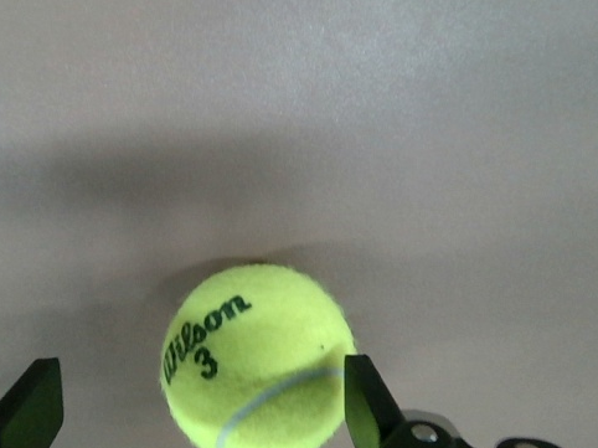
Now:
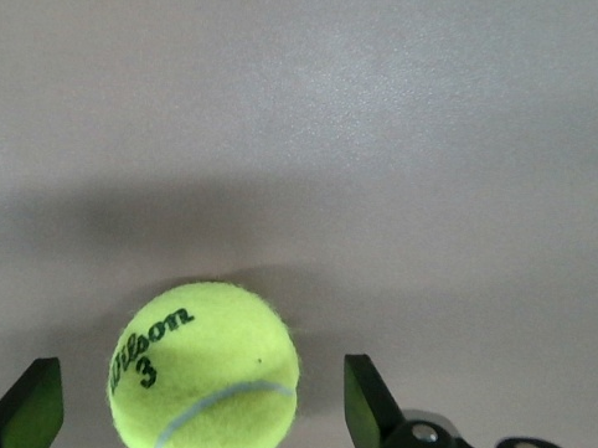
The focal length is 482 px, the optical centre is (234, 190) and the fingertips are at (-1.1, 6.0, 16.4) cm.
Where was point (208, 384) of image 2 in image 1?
[273, 374]
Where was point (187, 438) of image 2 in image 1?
[253, 428]
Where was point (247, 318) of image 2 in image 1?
[305, 303]
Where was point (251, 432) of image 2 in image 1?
[316, 418]
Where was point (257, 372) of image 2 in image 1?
[320, 359]
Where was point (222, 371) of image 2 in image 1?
[286, 360]
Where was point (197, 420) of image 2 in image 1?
[263, 410]
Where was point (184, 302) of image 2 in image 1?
[238, 288]
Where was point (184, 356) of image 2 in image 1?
[245, 346]
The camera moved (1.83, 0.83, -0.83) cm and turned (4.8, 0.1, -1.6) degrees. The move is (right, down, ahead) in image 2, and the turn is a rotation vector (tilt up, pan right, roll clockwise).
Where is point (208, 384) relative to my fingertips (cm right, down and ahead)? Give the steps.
Match in image 1: (273, 374)
Lens distortion: small
Corrected for the turn = (273, 374) rotated by (-4.8, -0.1, 1.6) degrees = (268, 423)
Shift in x = 268 - 208 = 60 px
Pixels from centre = 268 - 234 = 34 px
Depth = (focal length * move right - pixels from centre * move ahead) / shift = (482 * 1.83 - 34 * (-0.83)) / 60 = (882.06 - (-28.22)) / 60 = 910.28 / 60 = 15.2 cm
Right of the camera = (x - centre x) * depth / focal length = (208 - 234) * 15.2 / 482 = -0.8 cm
Down from the camera = (y - centre y) * depth / focal length = (384 - 190) * 15.2 / 482 = 6.1 cm
From the fingertips = (right, down, depth) - fingertips = (-0.8, 6.1, 15.2) - (-1.1, 6.0, 16.4) = (0.3, 0.1, -1.2) cm
Between the fingers? yes
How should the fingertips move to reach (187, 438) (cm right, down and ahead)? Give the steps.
Match in image 1: (253, 428)
Lens distortion: small
Corrected for the turn = (253, 428) rotated by (-4.8, -0.1, 1.6) degrees = (245, 481)
Shift in x = 245 - 187 = 58 px
Pixels from centre = 245 - 234 = 11 px
Depth = (focal length * move right - pixels from centre * move ahead) / shift = (482 * 1.83 - 11 * (-0.83)) / 58 = (882.06 - (-9.13)) / 58 = 891.19 / 58 = 15.4 cm
Right of the camera = (x - centre x) * depth / focal length = (187 - 234) * 15.4 / 482 = -1.5 cm
Down from the camera = (y - centre y) * depth / focal length = (438 - 190) * 15.4 / 482 = 7.9 cm
From the fingertips = (right, down, depth) - fingertips = (-1.5, 7.9, 15.4) - (-1.1, 6.0, 16.4) = (-0.4, 1.9, -1.0) cm
Between the fingers? no
